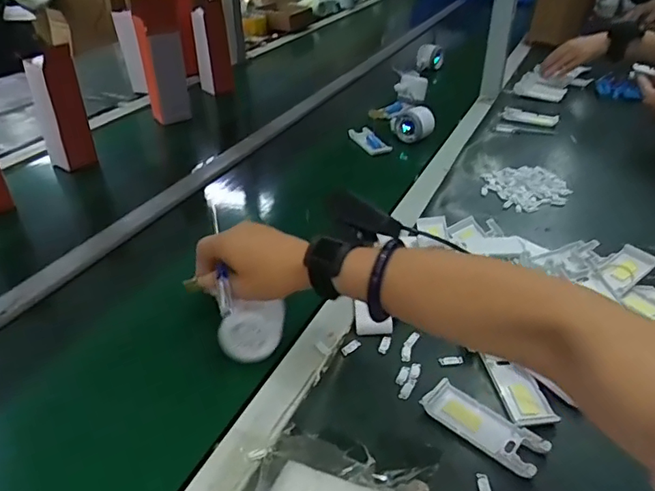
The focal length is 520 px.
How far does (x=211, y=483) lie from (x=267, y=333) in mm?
144

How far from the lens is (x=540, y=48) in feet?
4.82

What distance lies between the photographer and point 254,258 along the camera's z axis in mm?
456

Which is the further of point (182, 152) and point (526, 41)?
point (526, 41)

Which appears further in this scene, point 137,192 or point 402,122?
point 137,192

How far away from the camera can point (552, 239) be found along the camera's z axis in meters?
0.74

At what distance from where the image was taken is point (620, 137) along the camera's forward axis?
3.070 ft

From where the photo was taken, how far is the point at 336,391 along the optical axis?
0.49 meters

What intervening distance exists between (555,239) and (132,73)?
0.97 metres

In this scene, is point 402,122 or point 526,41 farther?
point 526,41

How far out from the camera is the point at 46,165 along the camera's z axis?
86.5 centimetres

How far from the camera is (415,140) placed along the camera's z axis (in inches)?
37.49

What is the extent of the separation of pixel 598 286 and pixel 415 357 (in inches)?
8.62

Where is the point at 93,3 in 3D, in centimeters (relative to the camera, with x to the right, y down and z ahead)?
(-82.3, -85.5, 182.4)

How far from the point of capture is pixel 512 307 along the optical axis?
337 mm

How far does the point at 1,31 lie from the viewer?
157.8cm

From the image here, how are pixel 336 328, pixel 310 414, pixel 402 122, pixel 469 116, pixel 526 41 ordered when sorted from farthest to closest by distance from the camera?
pixel 526 41, pixel 469 116, pixel 402 122, pixel 336 328, pixel 310 414

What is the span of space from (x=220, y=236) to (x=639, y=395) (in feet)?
1.13

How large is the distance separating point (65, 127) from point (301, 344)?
58.6cm

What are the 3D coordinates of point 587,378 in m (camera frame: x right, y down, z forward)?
(0.153, 0.079, 0.305)

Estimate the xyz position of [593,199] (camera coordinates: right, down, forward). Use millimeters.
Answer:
(517, -89, 1005)

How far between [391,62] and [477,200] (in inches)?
27.47

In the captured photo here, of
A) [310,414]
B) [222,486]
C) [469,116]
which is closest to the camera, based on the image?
[222,486]
